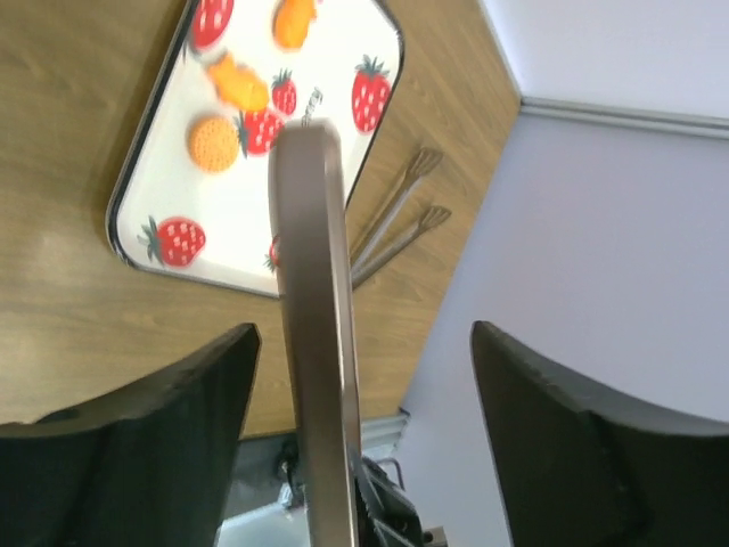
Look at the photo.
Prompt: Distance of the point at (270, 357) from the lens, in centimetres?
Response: The point at (270, 357) has a depth from the camera of 56.7 cm.

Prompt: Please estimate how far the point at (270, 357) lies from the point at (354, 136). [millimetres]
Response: The estimated distance from the point at (354, 136) to the point at (270, 357) is 296 mm.

